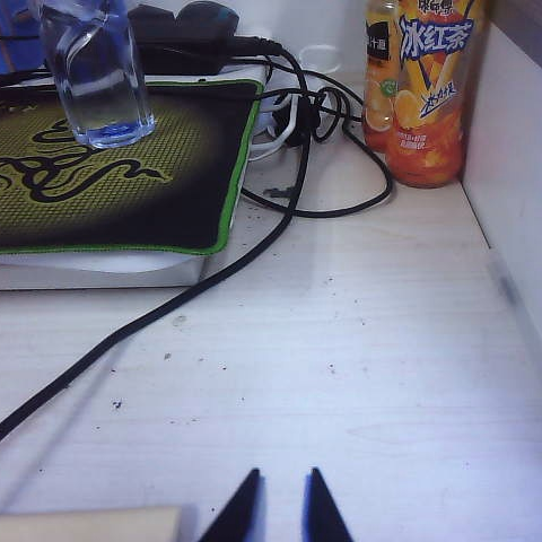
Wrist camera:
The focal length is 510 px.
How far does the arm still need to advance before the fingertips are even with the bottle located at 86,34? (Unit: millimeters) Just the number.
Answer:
278
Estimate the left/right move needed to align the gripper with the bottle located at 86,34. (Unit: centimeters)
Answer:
left 14.7
